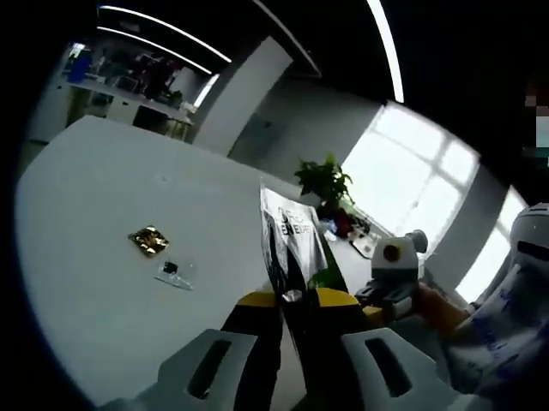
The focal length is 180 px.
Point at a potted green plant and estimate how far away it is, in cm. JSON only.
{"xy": [324, 180], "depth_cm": 105.8}
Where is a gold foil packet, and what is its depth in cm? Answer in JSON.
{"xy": [147, 239], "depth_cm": 24.1}
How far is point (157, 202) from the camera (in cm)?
33.6
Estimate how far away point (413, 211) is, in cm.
198.0
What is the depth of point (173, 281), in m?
0.216
